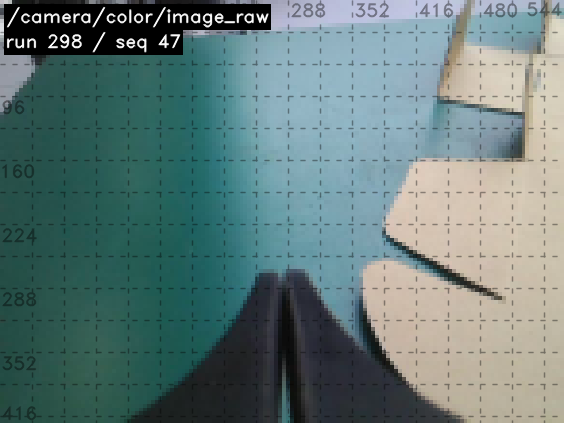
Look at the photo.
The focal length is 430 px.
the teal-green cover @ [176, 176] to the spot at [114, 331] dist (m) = 0.176
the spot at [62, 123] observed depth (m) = 0.535
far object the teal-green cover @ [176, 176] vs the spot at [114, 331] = teal-green cover @ [176, 176]
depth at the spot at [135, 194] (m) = 0.424
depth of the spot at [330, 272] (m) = 0.339
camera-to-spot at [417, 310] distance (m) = 0.309
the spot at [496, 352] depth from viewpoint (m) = 0.283
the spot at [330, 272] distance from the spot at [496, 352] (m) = 0.121
